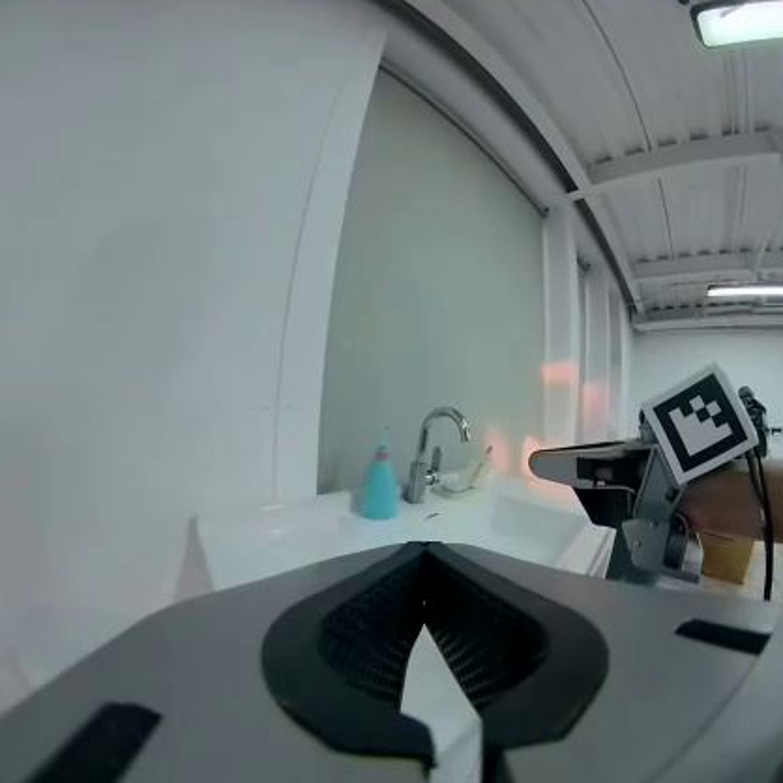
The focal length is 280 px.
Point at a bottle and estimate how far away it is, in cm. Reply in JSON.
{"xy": [379, 484], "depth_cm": 59.8}
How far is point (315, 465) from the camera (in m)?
0.59
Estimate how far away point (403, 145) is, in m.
0.94
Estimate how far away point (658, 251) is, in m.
2.64
